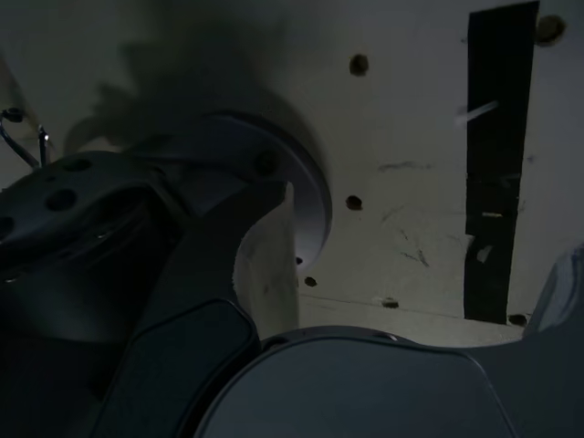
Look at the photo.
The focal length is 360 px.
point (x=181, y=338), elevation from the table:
12.6 cm
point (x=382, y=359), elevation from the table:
11.9 cm
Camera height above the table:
15.5 cm
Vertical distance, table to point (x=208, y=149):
1.9 cm
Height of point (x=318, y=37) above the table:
0.0 cm
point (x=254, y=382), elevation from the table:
13.0 cm
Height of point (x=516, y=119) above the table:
0.0 cm
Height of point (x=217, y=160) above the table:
2.1 cm
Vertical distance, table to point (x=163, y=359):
13.1 cm
